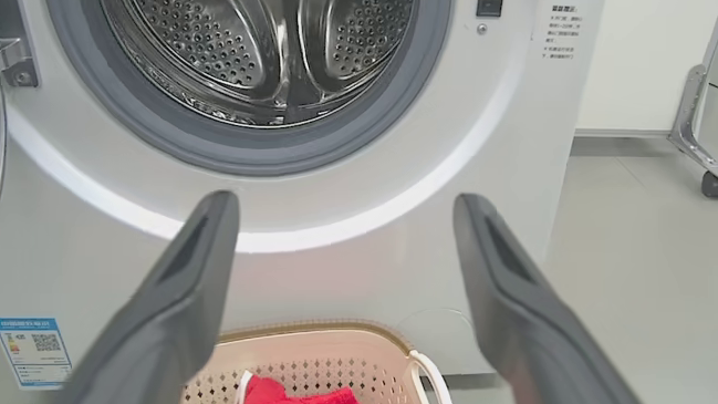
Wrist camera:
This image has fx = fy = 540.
**Question:** I need the actual distance from the point at (294, 195) to the point at (659, 383), not the on-screen one. No need to be exact. Write numbers in words.
**Answer:** Twenty-one inches

**Question:** What's the distance to the point at (552, 167) from the camera position? No need to be exact. Write numbers in words.
**Answer:** Twenty inches

**Question:** distance from the point at (552, 167) to the point at (361, 95)? No need to be exact. Write numbers in words.
**Answer:** Eight inches

**Question:** The point at (667, 374) closer than the point at (361, 95)? (Y/N)
**Answer:** N

**Question:** Okay, how far behind the point at (294, 195) does the point at (659, 383) sit? No need to be exact. Write numbers in words.
**Answer:** Seven inches

**Question:** Let me know the depth of the point at (131, 211). No need to be exact. Write numbers in words.
**Answer:** Twenty inches

**Question:** Compute the norm of the vector from the point at (218, 174) to the point at (131, 211). No need to be exact. Write numbers in words.
**Answer:** Four inches

